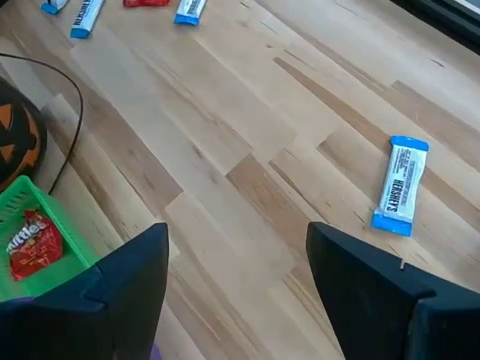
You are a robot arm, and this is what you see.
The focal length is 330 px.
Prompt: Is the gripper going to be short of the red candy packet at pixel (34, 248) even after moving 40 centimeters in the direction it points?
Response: No

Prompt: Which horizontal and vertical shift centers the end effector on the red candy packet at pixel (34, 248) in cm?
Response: Left: 21.2 centimeters / down: 14.3 centimeters

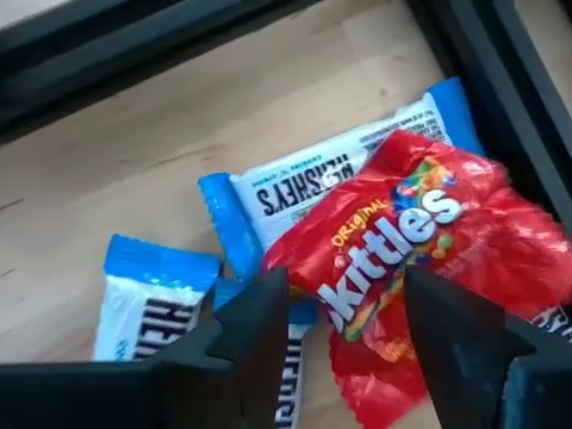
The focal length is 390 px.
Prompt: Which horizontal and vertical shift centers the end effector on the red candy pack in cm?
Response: Right: 2.3 centimeters / up: 1.6 centimeters

